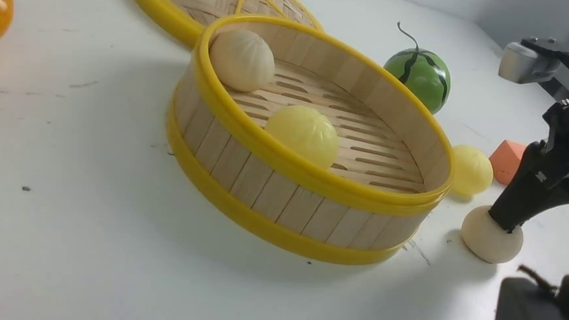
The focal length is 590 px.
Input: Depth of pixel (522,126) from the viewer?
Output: About 0.819 m.
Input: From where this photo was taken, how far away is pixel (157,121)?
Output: Maybe 0.435 m.
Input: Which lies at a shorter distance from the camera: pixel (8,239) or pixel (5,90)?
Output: Pixel (8,239), by the look of it.
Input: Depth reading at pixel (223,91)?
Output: 0.380 m or so.
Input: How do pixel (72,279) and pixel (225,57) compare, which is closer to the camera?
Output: The nearer one is pixel (72,279).
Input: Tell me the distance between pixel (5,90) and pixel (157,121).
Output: About 0.098 m.
